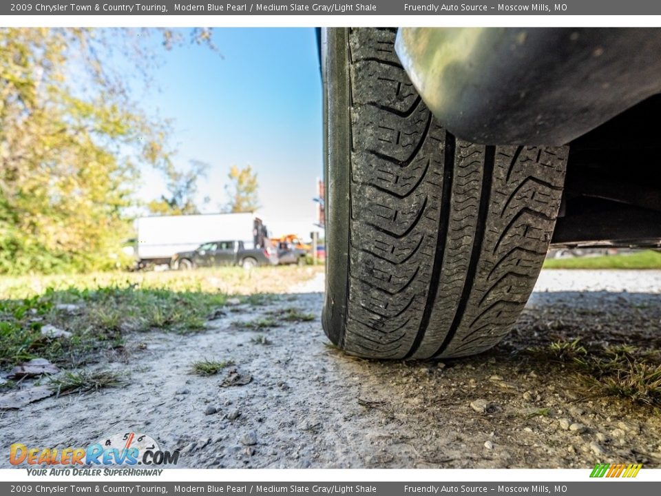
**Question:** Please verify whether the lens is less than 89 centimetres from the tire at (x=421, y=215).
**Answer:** yes

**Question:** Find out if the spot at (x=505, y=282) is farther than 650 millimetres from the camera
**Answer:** no

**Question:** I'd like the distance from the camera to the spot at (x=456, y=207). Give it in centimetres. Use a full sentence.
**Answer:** The distance from the camera to the spot at (x=456, y=207) is 42.4 centimetres.

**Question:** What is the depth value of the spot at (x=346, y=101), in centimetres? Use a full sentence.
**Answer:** Looking through the camera, the spot at (x=346, y=101) is about 41.8 centimetres away.

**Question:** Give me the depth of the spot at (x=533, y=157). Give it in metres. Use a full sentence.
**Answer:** The camera sees the spot at (x=533, y=157) at a depth of 0.410 metres.

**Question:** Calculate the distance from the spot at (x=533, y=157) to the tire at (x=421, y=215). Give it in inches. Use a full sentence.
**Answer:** As the crow flies, the spot at (x=533, y=157) to the tire at (x=421, y=215) is 4.8 inches.

